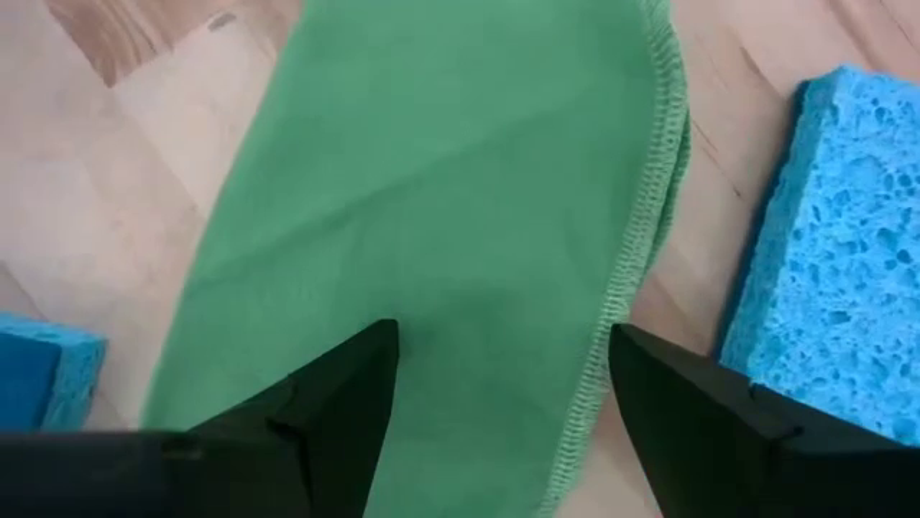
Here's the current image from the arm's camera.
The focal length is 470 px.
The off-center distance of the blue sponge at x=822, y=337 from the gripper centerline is 67 mm right.
